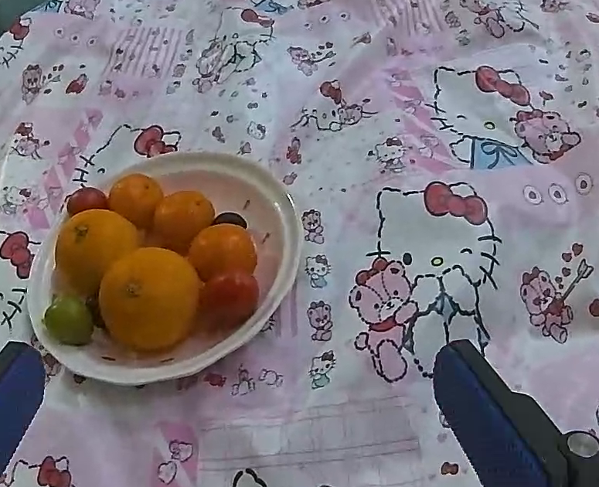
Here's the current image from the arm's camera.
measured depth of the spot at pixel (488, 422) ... 0.086 m
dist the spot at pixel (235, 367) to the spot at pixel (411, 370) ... 0.099 m
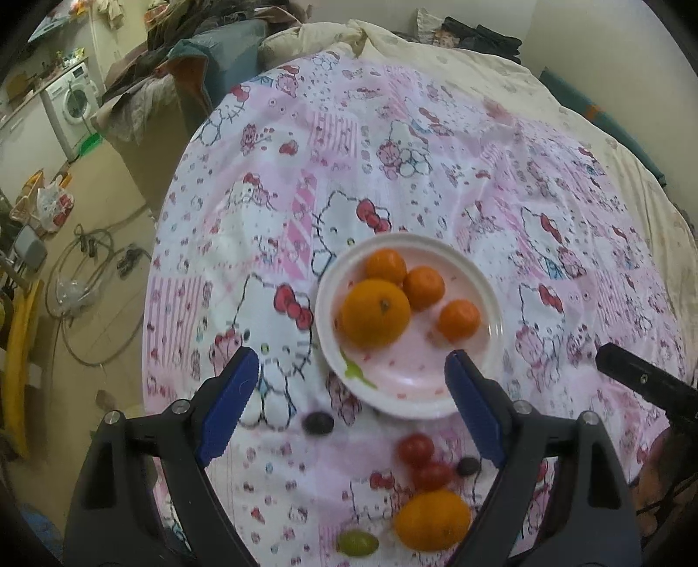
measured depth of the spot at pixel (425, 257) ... 0.301 m
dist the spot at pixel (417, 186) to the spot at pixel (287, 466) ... 0.361 m
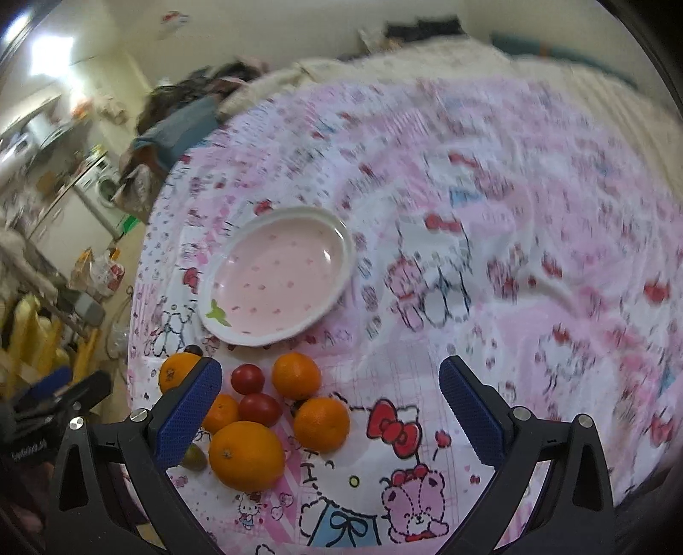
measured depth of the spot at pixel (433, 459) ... 0.142 m
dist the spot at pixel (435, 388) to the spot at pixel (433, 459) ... 0.059 m
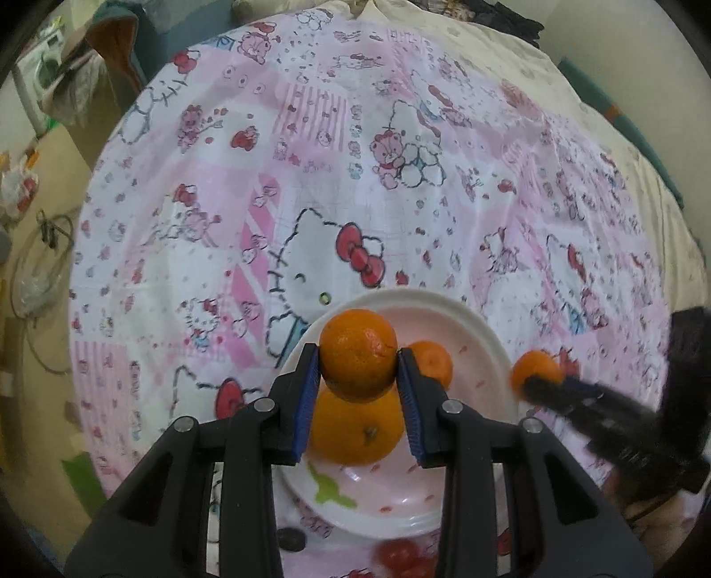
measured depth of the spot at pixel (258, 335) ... 0.182 m
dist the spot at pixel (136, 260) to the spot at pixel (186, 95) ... 0.169 m
